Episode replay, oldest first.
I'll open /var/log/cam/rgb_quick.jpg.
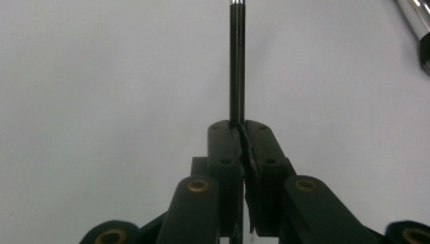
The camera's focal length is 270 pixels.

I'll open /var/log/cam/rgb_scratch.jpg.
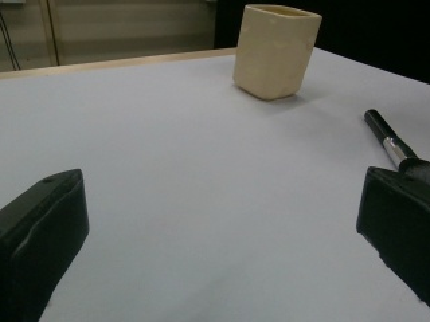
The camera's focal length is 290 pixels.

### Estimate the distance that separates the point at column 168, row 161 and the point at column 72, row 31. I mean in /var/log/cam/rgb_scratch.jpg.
55.0 in

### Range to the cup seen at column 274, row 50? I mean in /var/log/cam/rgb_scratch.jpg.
14.4 in

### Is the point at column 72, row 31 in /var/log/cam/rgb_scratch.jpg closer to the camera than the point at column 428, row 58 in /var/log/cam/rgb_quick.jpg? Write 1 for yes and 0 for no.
0

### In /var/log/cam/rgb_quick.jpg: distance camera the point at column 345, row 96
7.7 in

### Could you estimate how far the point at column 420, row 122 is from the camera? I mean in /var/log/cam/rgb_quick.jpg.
7.7 in

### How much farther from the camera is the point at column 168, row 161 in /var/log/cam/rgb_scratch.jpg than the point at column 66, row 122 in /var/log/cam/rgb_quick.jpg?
4.2 in

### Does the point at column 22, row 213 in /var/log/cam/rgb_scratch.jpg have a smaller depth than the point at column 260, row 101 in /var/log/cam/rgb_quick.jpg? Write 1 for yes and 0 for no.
1

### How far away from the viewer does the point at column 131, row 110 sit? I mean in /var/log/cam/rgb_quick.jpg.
6.5 in

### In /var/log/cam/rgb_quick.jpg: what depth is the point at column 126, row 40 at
7.3 in

